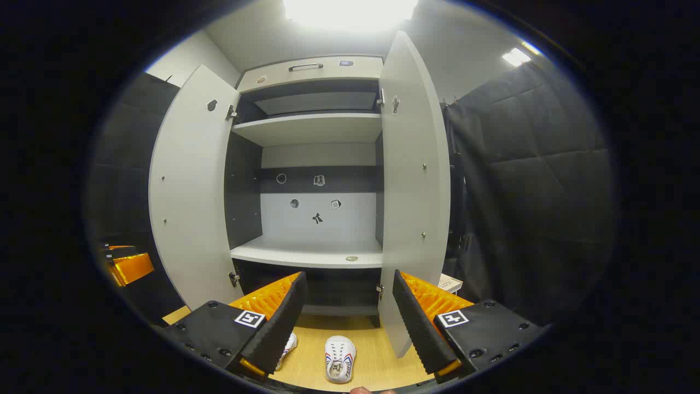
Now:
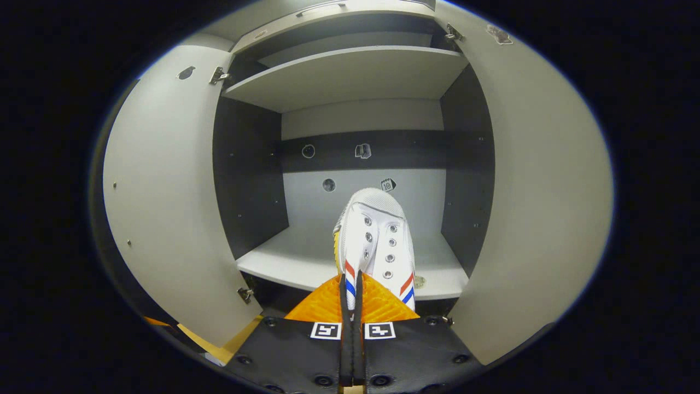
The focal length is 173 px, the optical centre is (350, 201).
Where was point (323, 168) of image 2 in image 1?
[291, 191]
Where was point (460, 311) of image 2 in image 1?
[384, 275]
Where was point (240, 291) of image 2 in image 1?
[230, 275]
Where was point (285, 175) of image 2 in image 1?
[262, 195]
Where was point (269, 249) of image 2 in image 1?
[252, 246]
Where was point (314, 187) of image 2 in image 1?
[283, 205]
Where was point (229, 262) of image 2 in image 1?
[226, 251]
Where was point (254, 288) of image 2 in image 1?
[239, 274]
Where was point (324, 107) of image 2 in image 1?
[294, 146]
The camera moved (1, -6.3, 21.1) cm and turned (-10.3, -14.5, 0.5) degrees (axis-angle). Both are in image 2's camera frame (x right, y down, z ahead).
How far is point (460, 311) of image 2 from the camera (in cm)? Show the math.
In image 1: (384, 275)
Lens distortion: too large to triangulate
Depth by eye ≈ 18.3 cm
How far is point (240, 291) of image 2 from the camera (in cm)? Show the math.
In image 1: (230, 275)
Lens distortion: too large to triangulate
Depth by eye ≈ 29.7 cm
